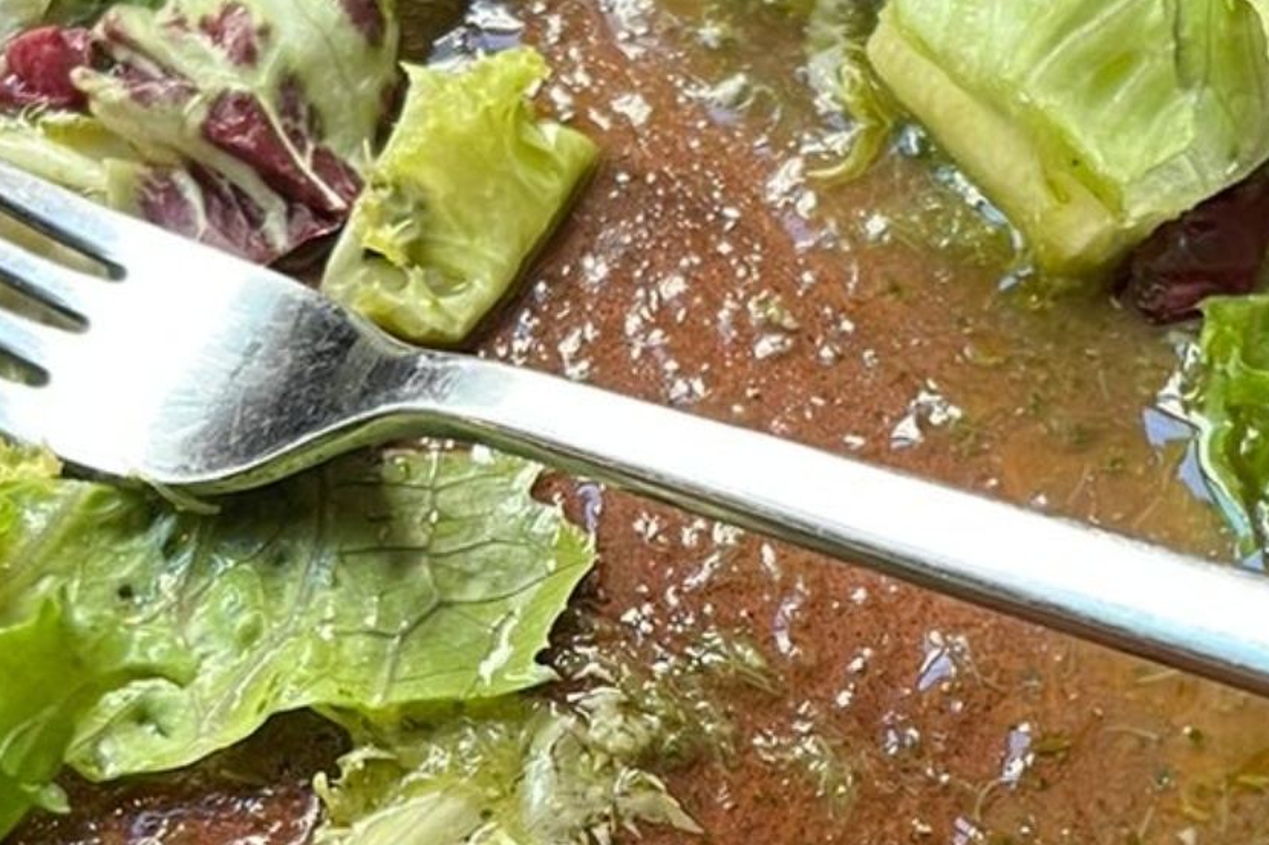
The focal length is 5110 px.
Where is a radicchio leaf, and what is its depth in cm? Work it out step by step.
Pixel: (233, 81)
Edges: (72, 144), (398, 23)
Span in the image = sqrt((398 - 72)^2 + (144 - 23)^2) = 348 px
Physical span ≈ 3.5 cm
Distance from the camera = focal length * physical span / span in the image = 5110 * 3.5 / 348 = 51.4 cm
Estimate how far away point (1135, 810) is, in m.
0.477
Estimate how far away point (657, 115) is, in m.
0.521
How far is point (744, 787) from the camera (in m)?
0.479
